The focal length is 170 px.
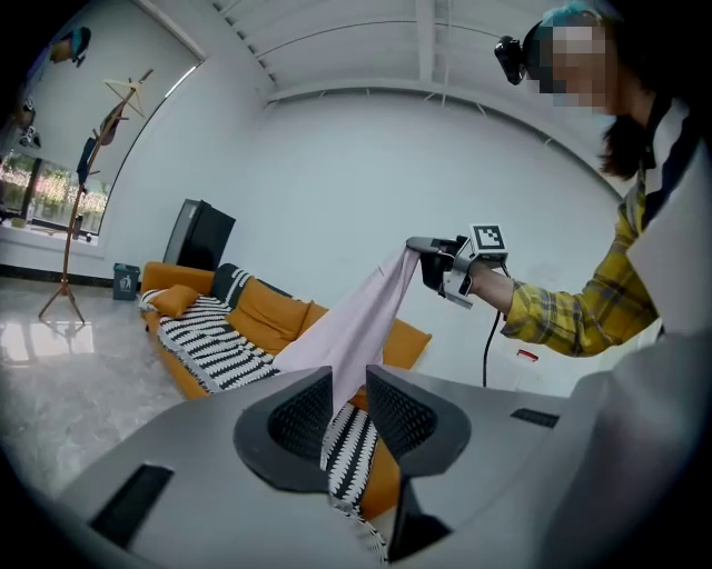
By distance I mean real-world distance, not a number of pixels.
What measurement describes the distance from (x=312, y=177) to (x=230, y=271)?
3.293 feet

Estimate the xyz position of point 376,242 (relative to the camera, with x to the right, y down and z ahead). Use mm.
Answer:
(158, -259, 998)

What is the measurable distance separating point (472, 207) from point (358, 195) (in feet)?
2.447

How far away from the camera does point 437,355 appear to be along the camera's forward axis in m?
0.834

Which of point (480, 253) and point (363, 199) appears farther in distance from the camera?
point (363, 199)

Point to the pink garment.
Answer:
(362, 323)

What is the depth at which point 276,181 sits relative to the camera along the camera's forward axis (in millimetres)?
1268

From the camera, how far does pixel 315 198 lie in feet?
3.759

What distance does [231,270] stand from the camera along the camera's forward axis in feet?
3.968

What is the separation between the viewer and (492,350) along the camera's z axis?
730 millimetres

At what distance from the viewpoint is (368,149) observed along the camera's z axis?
42.68 inches

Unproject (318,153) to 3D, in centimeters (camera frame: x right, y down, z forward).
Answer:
(-26.8, -111.0, 119.2)

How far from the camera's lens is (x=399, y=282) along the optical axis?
1.107 ft

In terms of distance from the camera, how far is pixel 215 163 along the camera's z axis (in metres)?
1.324

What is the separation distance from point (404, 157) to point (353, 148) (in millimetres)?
417

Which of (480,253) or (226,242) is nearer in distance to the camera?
(480,253)

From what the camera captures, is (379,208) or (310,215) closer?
(379,208)

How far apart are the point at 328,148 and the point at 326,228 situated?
77.2 centimetres
